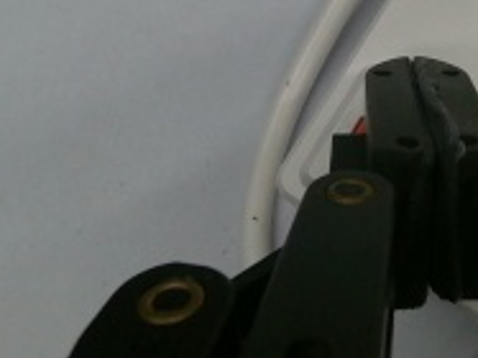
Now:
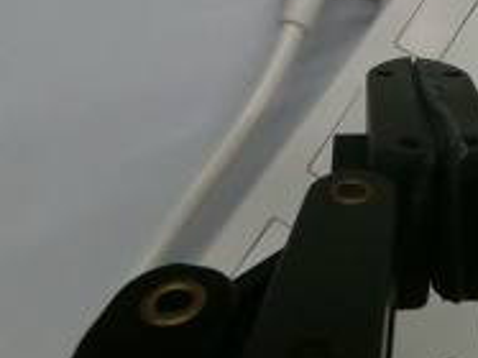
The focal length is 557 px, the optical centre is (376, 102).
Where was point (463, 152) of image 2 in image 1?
on the gripper
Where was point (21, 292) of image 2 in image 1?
out of view
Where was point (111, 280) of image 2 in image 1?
out of view
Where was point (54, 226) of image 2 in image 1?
out of view
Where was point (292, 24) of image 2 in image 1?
out of view
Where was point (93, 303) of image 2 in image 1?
out of view
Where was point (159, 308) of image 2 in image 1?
on the gripper
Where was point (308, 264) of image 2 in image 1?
on the gripper
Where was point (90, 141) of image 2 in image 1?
out of view
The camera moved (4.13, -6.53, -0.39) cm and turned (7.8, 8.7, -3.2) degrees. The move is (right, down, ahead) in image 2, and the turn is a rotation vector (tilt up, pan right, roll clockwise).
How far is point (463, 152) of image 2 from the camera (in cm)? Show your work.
In image 1: it moves with the camera, so can't triangulate
Depth by eye ≈ 7.9 cm
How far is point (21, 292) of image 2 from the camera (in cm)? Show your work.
In image 1: out of view, so can't triangulate
Depth by eye ≈ 15.5 cm
